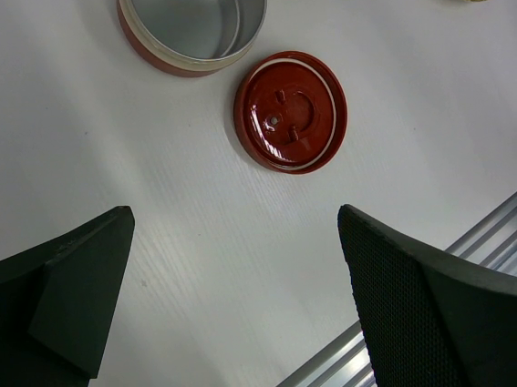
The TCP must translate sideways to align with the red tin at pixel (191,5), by 0.037 meters to the left.
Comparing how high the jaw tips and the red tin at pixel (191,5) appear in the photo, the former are lower.
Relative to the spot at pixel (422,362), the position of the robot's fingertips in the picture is higher.
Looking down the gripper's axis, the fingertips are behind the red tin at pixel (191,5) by 0.229 meters.
